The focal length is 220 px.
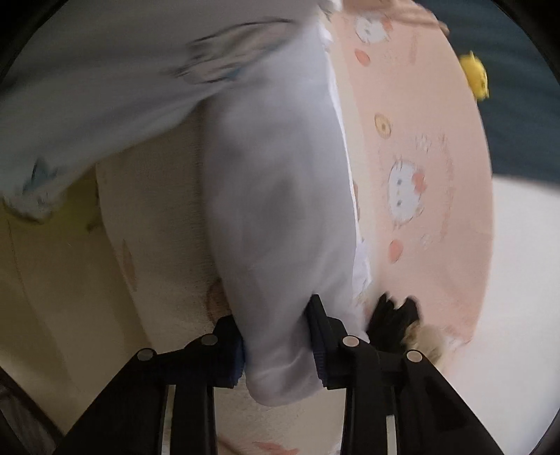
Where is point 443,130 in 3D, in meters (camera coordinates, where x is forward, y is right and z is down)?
(0.446, 0.503, -0.340)

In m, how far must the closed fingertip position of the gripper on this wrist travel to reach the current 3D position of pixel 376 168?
0.40

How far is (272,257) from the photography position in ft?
0.31

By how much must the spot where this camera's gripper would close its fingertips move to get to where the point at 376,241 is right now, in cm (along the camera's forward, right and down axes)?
(24.2, 18.1, -3.6)

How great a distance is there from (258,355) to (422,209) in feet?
2.09

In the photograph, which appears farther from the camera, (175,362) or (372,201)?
(372,201)

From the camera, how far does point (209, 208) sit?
0.287 feet

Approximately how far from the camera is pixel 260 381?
9.4 cm

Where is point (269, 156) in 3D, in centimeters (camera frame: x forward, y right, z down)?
(8.9, -0.4, -3.7)

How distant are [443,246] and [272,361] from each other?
702mm

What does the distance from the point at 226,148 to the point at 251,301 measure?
68 millimetres

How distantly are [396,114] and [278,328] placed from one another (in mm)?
640

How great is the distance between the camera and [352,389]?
51 mm

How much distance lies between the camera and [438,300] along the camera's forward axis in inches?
22.86

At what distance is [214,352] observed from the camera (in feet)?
0.23

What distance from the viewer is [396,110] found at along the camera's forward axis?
464 mm

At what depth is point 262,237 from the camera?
94 millimetres

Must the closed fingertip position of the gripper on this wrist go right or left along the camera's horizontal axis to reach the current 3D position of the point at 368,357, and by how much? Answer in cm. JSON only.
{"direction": "right", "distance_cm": 3.1}

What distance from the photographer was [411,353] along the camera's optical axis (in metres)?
0.06

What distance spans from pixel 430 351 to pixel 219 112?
0.47m

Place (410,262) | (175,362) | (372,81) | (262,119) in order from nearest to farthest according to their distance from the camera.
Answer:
(175,362)
(262,119)
(372,81)
(410,262)

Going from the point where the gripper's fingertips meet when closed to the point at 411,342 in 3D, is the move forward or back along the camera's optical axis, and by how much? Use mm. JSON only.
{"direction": "forward", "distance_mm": 191}

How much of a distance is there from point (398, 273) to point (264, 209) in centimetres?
63.3

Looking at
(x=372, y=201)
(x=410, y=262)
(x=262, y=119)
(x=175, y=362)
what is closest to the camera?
(x=175, y=362)

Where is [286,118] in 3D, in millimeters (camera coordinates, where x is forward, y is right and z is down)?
(88, 4, -57)

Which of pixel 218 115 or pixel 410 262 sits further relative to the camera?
pixel 410 262

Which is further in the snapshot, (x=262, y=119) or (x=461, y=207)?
(x=461, y=207)
